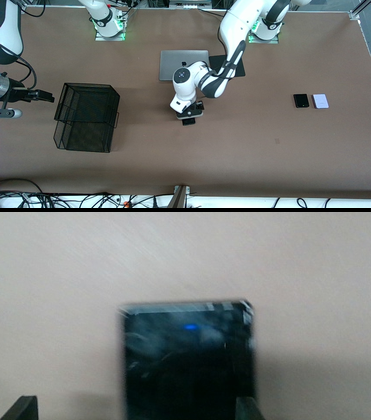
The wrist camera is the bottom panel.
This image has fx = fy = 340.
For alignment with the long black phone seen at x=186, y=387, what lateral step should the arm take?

Estimate: 2.6cm to the right.

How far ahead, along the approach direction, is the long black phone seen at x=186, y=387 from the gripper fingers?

Approx. 2.2cm.

